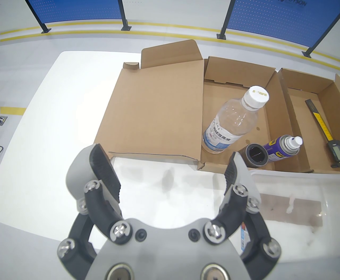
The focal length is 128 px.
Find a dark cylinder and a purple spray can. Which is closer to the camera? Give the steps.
Dark cylinder: at (255, 156), depth ≈ 27.2 cm
Purple spray can: at (281, 148), depth ≈ 23.9 cm
Compare the depths: 23.9 < 27.2
Closer: purple spray can
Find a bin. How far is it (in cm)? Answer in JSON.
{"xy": [292, 185], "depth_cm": 30.1}
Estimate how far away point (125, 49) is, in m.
1.67
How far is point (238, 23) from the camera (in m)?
1.68
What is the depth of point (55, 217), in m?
0.27
